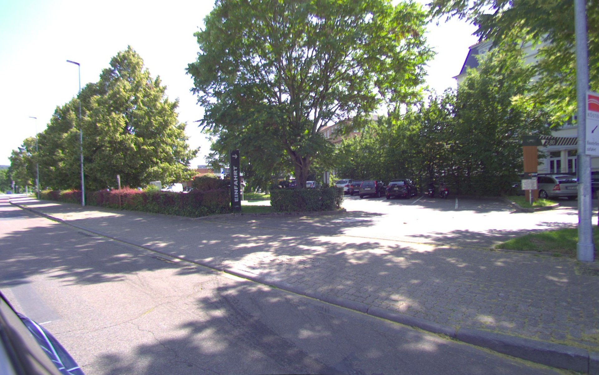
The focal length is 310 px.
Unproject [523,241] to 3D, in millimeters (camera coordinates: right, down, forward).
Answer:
(4491, 1051, 6103)

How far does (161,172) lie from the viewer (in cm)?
2182

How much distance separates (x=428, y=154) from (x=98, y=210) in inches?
912

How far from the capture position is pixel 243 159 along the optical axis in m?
17.9

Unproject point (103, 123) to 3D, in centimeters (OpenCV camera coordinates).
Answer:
(-1269, -403, 2064)

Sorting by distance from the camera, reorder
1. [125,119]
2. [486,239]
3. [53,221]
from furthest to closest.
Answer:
[125,119]
[53,221]
[486,239]

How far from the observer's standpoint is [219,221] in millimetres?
12014

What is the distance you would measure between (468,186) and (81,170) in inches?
1113

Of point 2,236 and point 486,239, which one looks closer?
point 486,239

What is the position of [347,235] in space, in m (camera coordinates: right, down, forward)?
(1.40, 1.27, 8.35)

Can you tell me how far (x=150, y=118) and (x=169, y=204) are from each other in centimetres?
1116

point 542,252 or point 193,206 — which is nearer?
point 542,252

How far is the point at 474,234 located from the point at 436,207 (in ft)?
30.6

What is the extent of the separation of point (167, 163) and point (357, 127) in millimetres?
14907

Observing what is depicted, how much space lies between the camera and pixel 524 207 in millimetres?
13418

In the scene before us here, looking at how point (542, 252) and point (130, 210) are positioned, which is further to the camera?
point (130, 210)

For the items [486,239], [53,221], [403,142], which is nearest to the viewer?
[486,239]

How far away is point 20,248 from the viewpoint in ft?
26.9

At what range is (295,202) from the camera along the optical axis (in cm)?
1367

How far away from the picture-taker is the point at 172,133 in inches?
902

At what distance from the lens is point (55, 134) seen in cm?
3219

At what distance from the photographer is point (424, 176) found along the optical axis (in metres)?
25.3

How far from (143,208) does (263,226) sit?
29.4 ft
